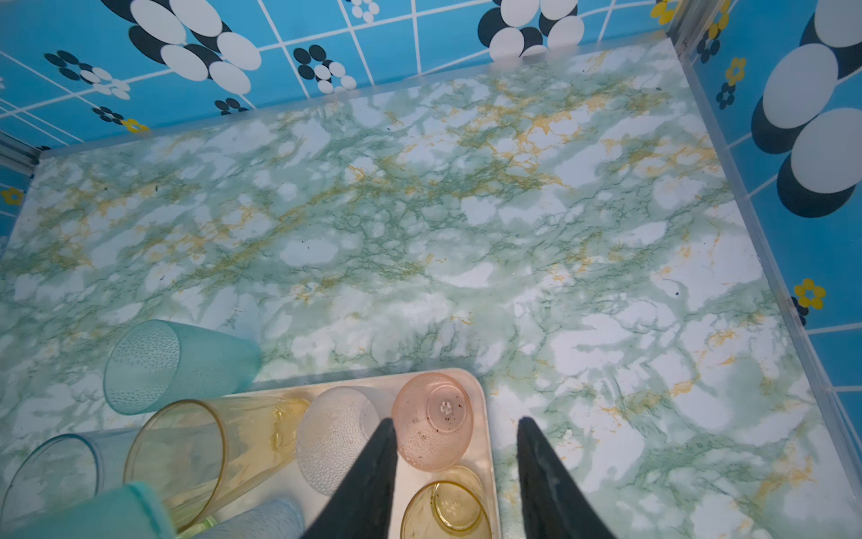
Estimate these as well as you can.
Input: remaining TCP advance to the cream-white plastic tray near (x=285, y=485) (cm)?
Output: 13.5 centimetres.
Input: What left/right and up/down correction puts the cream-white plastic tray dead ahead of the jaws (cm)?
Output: 18.8 centimetres to the left; 27.3 centimetres down.
